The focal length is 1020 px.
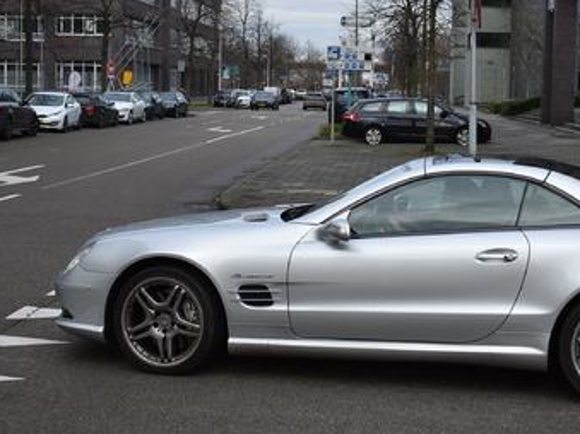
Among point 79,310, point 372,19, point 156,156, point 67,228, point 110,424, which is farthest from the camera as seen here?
point 372,19

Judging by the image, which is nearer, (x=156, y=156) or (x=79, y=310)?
(x=79, y=310)

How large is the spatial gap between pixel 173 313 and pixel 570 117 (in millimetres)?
38559

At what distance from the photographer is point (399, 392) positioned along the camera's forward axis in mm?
5818

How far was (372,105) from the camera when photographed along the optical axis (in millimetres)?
31439

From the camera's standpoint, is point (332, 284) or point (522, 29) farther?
point (522, 29)

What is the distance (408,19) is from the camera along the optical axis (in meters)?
35.7

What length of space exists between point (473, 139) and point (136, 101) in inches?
1558

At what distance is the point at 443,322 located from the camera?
18.5 feet

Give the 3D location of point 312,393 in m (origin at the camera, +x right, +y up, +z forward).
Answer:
(0.13, -0.99, 5.76)

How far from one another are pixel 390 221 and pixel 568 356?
1253 mm

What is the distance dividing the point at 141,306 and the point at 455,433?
2.09m

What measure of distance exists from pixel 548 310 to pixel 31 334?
359 centimetres

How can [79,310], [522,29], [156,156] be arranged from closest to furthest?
[79,310] → [156,156] → [522,29]

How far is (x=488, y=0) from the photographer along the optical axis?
76.7m

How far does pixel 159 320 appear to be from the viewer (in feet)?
20.1

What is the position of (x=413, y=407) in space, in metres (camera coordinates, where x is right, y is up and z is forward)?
(0.67, -1.03, 5.51)

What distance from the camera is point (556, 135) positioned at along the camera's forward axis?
35.9 metres

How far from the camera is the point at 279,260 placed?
5.84 meters

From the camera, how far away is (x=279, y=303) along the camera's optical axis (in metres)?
5.84

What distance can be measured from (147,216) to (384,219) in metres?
8.31

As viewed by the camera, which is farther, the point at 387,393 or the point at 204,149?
the point at 204,149

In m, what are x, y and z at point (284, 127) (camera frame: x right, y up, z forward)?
(-0.21, 3.85, 43.74)
